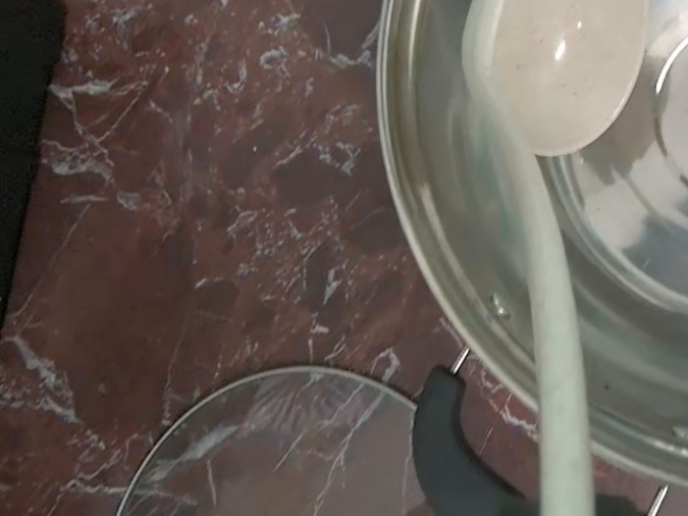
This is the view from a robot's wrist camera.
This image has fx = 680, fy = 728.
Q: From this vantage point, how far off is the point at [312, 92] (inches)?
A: 15.7 in
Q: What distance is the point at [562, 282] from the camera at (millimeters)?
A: 119 mm
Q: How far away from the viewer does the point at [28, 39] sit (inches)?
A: 18.4 in
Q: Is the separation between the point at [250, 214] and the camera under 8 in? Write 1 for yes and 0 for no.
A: 0
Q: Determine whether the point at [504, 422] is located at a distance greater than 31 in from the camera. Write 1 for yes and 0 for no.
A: 0
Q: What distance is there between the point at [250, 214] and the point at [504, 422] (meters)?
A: 0.178 m
